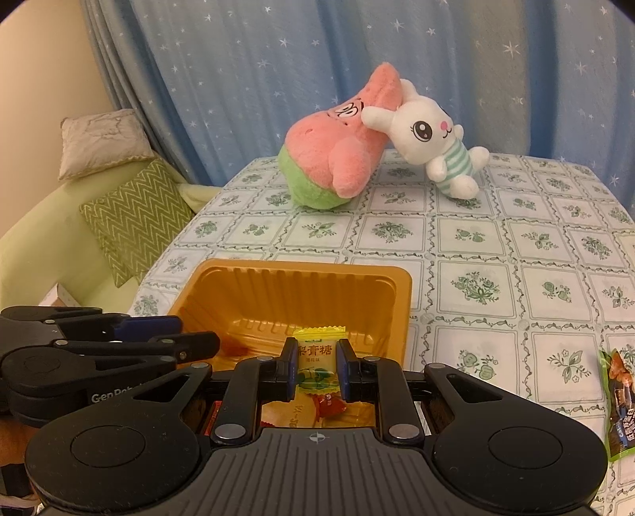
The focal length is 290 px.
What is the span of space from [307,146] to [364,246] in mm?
155

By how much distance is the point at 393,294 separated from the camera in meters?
0.239

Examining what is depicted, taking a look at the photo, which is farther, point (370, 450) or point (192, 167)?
point (192, 167)

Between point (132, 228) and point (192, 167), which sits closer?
point (132, 228)

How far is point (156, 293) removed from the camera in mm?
388

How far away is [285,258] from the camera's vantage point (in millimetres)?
380

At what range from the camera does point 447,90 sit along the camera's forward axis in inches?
21.15

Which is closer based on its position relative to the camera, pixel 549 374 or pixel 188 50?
pixel 549 374

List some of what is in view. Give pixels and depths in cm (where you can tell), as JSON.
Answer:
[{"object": "pale green upholstered sofa", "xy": [44, 246]}, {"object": "creased cover", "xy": [103, 141], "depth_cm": 90.8}, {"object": "cream wall", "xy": [44, 72]}, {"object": "yellow candy sachet", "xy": [320, 359], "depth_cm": 13.3}]

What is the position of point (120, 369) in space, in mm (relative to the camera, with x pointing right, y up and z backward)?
(-84, -41, -102)

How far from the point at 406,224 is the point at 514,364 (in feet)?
0.756

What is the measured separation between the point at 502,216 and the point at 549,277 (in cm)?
12.4

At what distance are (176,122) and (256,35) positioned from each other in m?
0.625

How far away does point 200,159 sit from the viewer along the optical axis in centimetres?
118.9

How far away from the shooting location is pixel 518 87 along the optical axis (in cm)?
37.7

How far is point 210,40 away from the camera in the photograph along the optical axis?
694mm

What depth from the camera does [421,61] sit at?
0.510 m

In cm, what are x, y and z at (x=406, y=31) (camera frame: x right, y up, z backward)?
(19.9, 53.5, -46.8)
